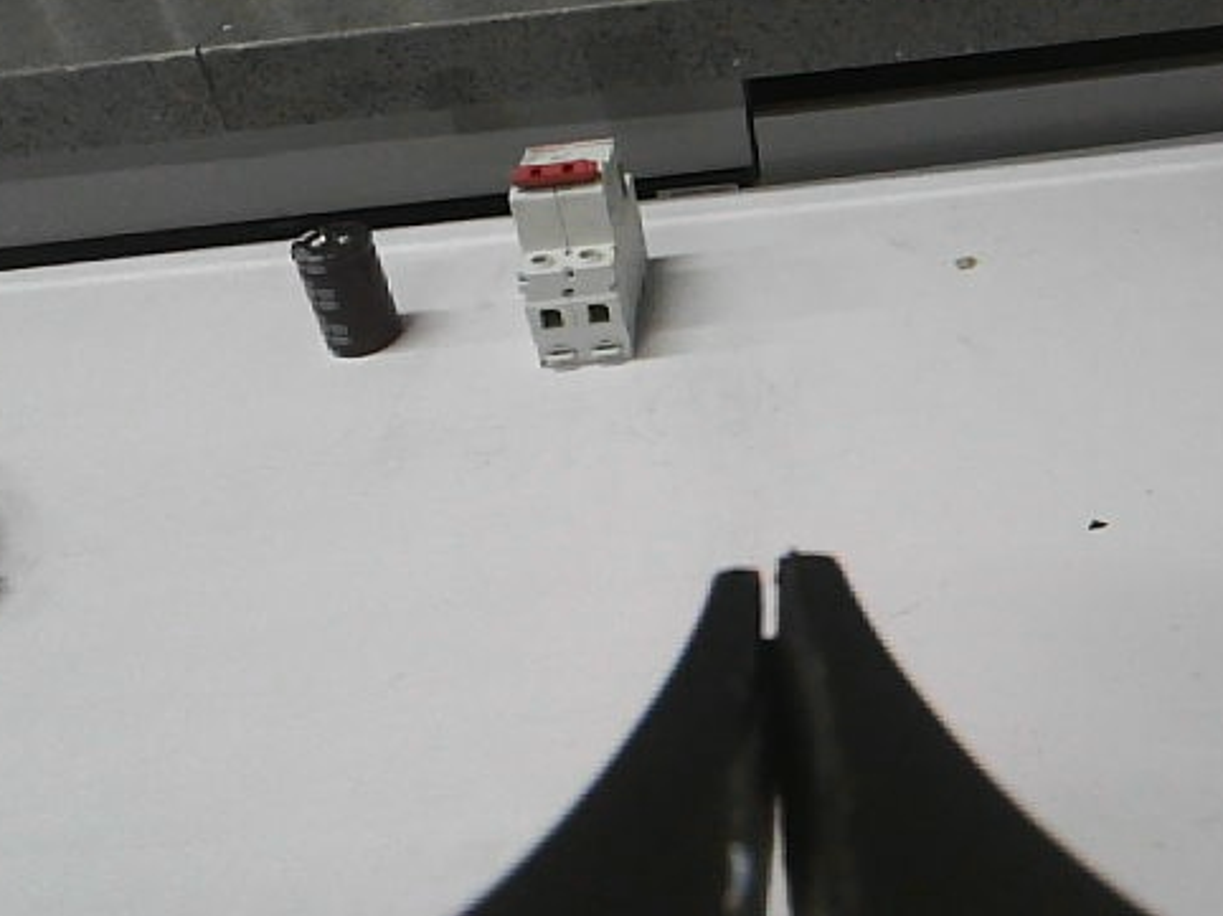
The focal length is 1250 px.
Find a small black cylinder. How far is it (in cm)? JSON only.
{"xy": [336, 257], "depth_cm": 47.8}
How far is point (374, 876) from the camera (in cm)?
29.4
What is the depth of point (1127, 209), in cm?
52.4
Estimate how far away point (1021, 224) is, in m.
0.525
